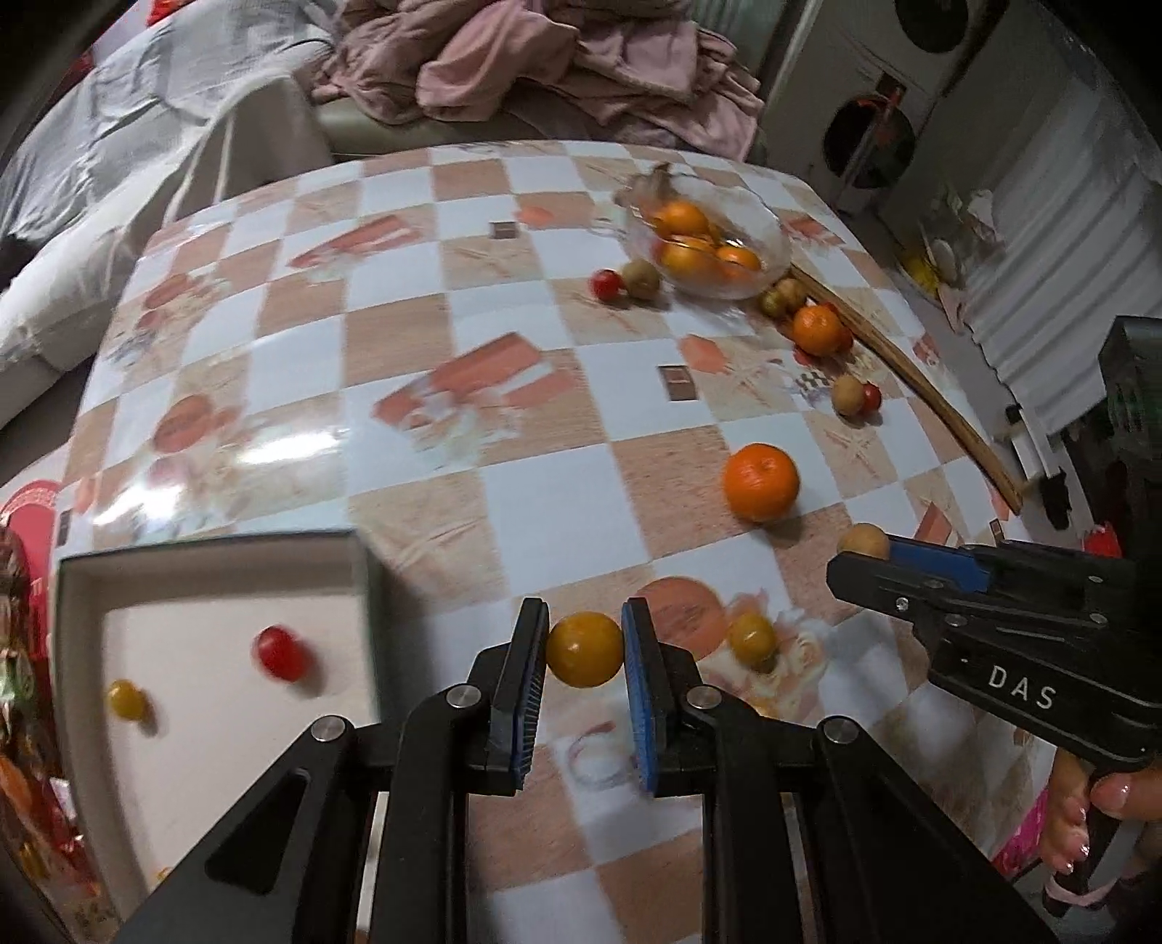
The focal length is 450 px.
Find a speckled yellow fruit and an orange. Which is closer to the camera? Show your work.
Speckled yellow fruit: at (582, 650), depth ≈ 10.7 cm
Orange: at (760, 476), depth ≈ 19.6 cm
Depths: 10.7 < 19.6
Closer to the camera: speckled yellow fruit
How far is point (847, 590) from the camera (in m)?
0.144
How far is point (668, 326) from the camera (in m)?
0.266
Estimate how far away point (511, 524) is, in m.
0.198
